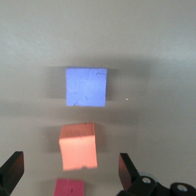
Q: Which one is more in the foreground, the pinkish-red cube at (69, 189) or the purple-blue cube at (86, 87)?
[1] the pinkish-red cube
[2] the purple-blue cube
A: 2
Q: The purple-blue cube at (86, 87): how wide?
[1] 29 mm
[2] 61 mm
[3] 42 mm
A: 2
Q: Please estimate how far the orange block at (78, 146) lies from the pinkish-red cube at (69, 189).
[1] 125 mm
[2] 254 mm
A: 1
Q: In this picture, how far from the camera is the orange block at (78, 146)?
[1] 156 mm
[2] 50 mm
[3] 274 mm
[4] 89 mm
A: 3
